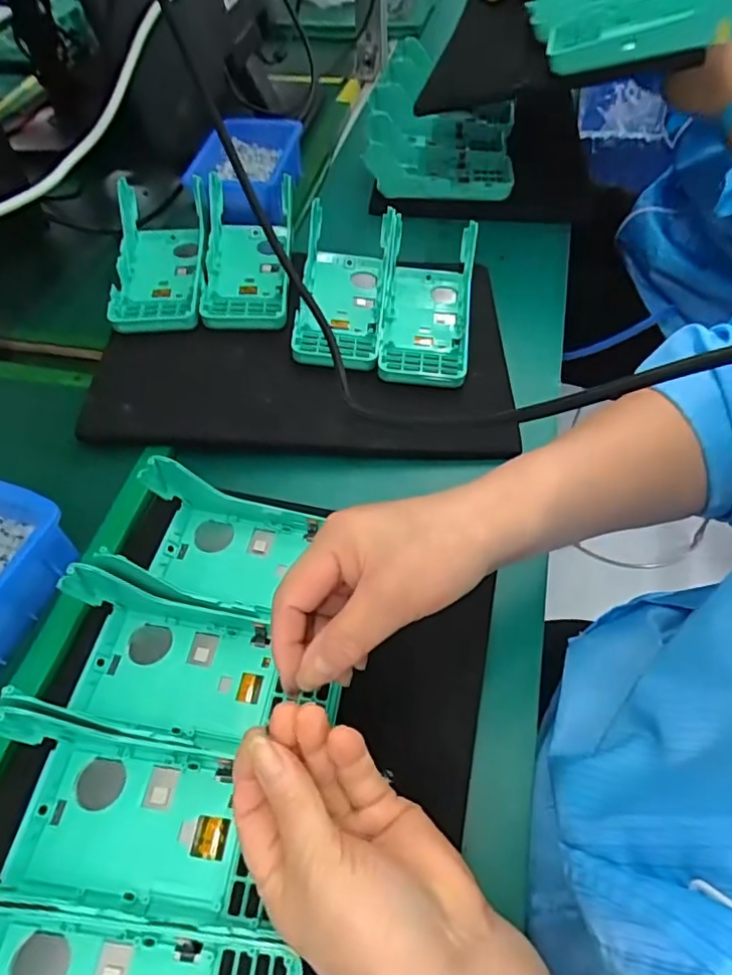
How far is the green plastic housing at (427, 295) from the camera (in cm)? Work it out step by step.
Endpoints: (469, 222), (456, 388)
Real span ≈ 14.6 cm
Span in pixels = √((469 - 456)² + (388 - 222)²) = 167 px
Focal length ≈ 580 px
Depth = focal length · real span / span in pixels = 580 · 14.6 / 167 = 50.7 cm
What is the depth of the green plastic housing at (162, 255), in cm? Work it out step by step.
Endpoints: (126, 180), (114, 331)
Real span ≈ 14.1 cm
Span in pixels = √((126 - 114)² + (331 - 180)²) = 151 px
Depth = focal length · real span / span in pixels = 580 · 14.1 / 151 = 54.2 cm
